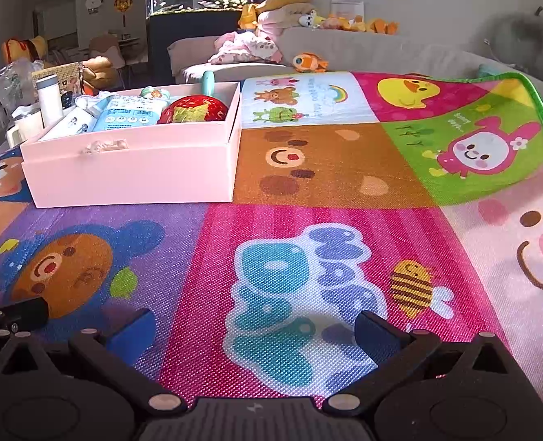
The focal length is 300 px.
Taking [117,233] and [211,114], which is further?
[211,114]

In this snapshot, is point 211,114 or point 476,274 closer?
point 476,274

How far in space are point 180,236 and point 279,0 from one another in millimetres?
2130

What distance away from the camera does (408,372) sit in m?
0.064

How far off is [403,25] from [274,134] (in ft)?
4.369

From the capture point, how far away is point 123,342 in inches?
3.51

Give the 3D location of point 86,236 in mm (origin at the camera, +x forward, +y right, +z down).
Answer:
(206, -144, 11)

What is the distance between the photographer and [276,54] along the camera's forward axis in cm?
177.6

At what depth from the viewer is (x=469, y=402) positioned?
4.6 centimetres

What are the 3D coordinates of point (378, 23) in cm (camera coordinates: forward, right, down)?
(121.6, 54.5, -99.2)

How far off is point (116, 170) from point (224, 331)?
16.4 cm

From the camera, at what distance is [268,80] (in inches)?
20.40

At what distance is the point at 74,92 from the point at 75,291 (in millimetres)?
929

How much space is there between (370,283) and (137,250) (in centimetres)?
15.7

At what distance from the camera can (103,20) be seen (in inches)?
141.68

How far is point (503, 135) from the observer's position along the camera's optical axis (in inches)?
11.42

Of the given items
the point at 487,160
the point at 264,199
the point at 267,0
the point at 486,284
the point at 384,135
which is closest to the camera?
the point at 486,284

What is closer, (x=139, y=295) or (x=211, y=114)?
(x=139, y=295)

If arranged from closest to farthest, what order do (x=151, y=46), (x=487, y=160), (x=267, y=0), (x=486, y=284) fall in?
(x=486, y=284) < (x=487, y=160) < (x=267, y=0) < (x=151, y=46)

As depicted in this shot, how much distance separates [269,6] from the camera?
5.815ft

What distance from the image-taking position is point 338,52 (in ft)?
4.462

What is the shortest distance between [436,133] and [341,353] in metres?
0.369
